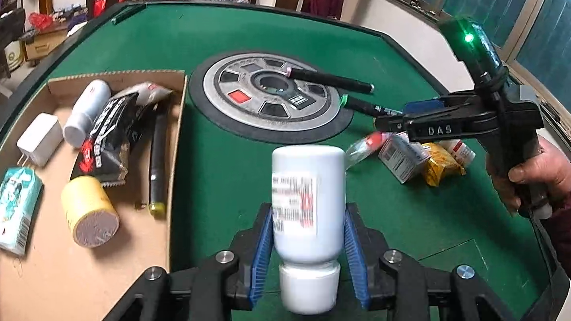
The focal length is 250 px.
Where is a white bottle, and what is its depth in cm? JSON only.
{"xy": [308, 173], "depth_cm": 9.8}
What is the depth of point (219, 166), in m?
0.206
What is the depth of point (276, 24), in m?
0.519
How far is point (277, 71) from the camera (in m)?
0.348
